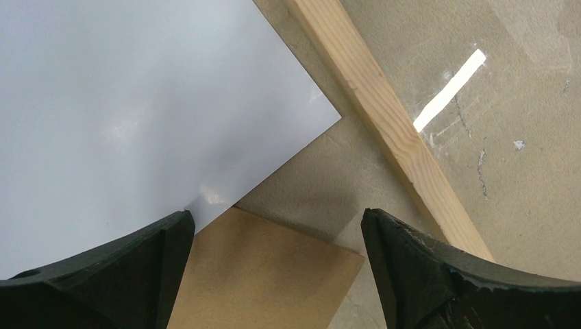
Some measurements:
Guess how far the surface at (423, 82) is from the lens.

The surface at (423, 82) sits about 14.8cm away.

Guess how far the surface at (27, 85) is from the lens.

The surface at (27, 85) sits about 13.3cm away.

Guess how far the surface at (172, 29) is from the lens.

The surface at (172, 29) sits about 13.3cm away.

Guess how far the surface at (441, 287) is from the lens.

The surface at (441, 287) sits about 7.8cm away.

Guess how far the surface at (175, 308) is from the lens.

The surface at (175, 308) sits about 16.7cm away.

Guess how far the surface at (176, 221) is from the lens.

The surface at (176, 221) sits about 12.8cm away.

